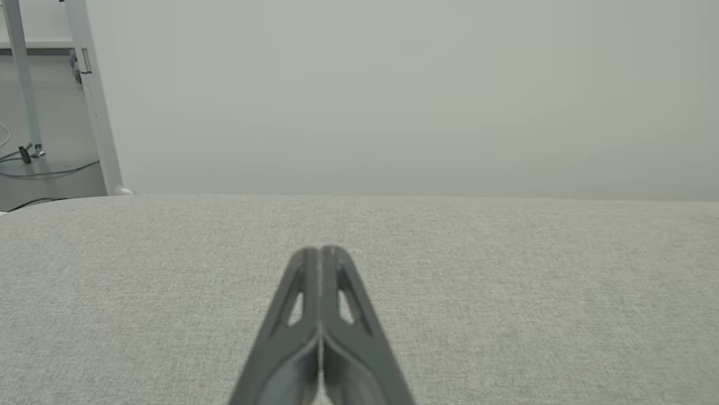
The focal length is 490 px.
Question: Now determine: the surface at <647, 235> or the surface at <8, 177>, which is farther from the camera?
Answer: surface at <8, 177>

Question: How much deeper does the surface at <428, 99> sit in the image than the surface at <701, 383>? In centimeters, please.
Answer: 39.6

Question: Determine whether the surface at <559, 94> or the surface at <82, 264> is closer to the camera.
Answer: surface at <82, 264>

